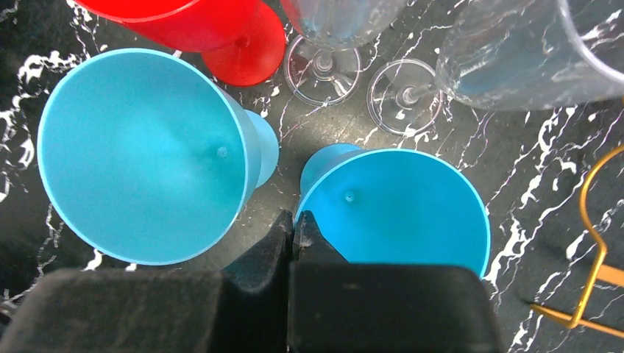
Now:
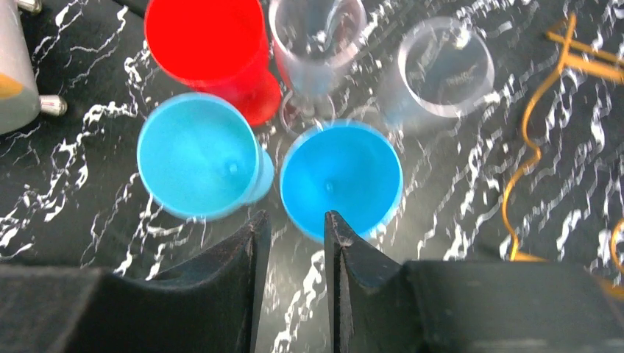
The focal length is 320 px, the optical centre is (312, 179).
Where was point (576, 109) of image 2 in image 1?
out of view
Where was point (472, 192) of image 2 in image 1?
[539, 176]
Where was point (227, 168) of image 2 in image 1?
[213, 152]
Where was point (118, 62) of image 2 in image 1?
out of view
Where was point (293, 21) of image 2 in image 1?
out of view
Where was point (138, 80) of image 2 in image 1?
[87, 19]
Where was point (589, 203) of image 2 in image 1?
out of view
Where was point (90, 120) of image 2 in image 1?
[28, 77]
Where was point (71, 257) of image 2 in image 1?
[27, 254]
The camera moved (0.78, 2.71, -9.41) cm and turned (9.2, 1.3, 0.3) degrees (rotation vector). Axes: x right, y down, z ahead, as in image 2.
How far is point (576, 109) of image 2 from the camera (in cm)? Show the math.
In image 1: out of view, so can't triangulate
Estimated depth ≈ 39.9 cm
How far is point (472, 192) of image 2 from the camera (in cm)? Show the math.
In image 1: (539, 176)
Lens distortion: small
Corrected for the turn = (539, 176) rotated by (-9.2, -1.3, -0.3) degrees = (531, 226)
Shift in x = 531 - 472 = 59 px
Pixels from centre = 531 - 312 = 219 px
Depth = (focal length × move right - pixels from centre × move ahead) / shift = (320 × 0.78 - 219 × (-9.41)) / 59 = (249.6 - (-2060.79)) / 59 = 2310.39 / 59 = 39.2 cm
